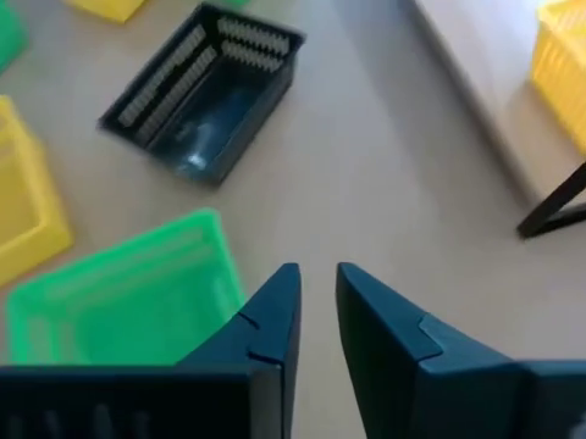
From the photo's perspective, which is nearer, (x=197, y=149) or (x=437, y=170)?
(x=437, y=170)

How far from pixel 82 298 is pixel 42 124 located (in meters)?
0.217

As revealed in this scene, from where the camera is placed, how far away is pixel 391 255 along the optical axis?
0.299 metres

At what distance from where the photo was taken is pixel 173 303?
305 millimetres

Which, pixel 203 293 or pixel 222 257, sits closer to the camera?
pixel 222 257

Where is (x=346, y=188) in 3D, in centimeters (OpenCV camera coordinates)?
(4.4, -2.5, 32.7)

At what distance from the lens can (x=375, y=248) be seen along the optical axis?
11.93 inches

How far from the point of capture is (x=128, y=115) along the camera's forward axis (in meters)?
0.347

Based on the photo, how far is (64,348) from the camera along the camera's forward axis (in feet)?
0.933

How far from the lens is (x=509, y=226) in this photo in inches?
11.67

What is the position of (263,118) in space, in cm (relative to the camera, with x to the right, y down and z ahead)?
(-2.7, -8.9, 35.3)

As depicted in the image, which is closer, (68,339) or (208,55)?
(68,339)

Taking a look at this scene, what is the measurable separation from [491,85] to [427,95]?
5.8 centimetres

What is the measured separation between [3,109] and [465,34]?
409 millimetres

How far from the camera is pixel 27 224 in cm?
35.1

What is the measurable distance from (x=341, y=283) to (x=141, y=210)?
0.285 meters

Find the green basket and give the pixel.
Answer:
(126, 304)

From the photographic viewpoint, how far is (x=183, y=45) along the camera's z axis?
368 mm
